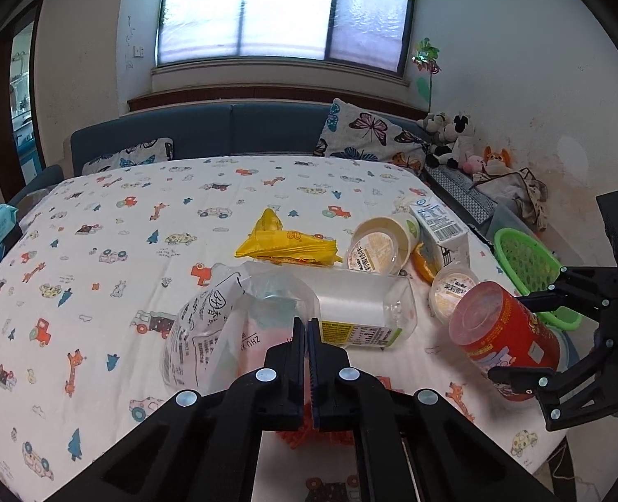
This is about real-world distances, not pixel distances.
Query: Report the point-to-point distance between point x=286, y=191 and point x=199, y=329.
Result: Straight-line distance, point x=286, y=191 to point x=199, y=329: 336 mm.
Query: Tell me the distance between point x=263, y=144 and point x=170, y=297.
Result: From point x=263, y=144 to point x=170, y=297 it is 1145 mm.
Query: Quick one: depth of point x=250, y=249?
Result: The z-distance from the camera to point x=250, y=249 is 209 mm.
Query: distance from camera to point x=282, y=165?
Result: As far as I can tell, point x=282, y=165 is 528 mm from the camera.
